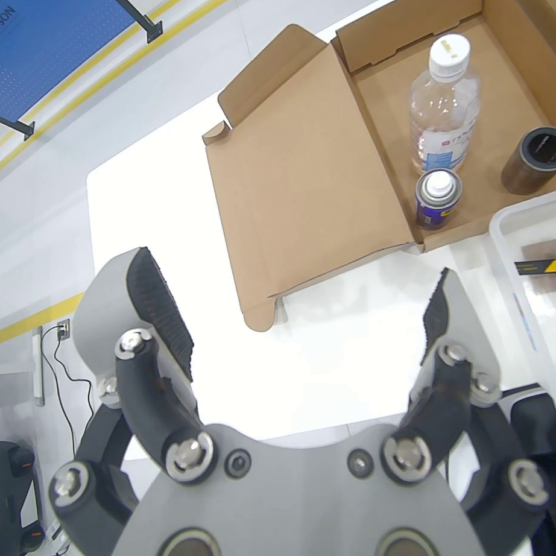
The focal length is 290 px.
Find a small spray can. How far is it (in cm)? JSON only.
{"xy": [439, 199], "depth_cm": 28.4}
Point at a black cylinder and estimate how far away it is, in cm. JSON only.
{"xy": [537, 159], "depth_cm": 30.6}
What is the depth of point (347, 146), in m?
0.37
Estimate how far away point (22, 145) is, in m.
2.31
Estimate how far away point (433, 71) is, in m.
0.23
